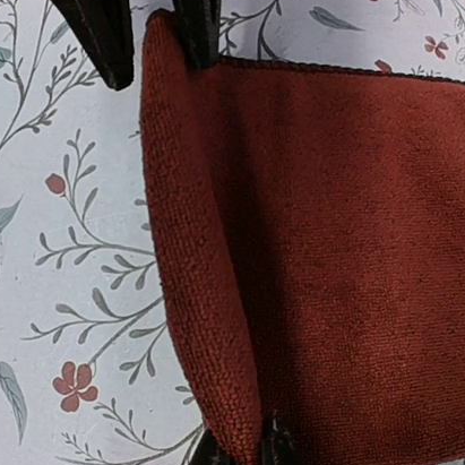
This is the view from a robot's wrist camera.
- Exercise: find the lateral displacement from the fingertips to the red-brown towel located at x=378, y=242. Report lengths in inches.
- 1.8 in right, more or less.
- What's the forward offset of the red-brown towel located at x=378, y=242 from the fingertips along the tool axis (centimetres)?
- Something like 4.8 cm.
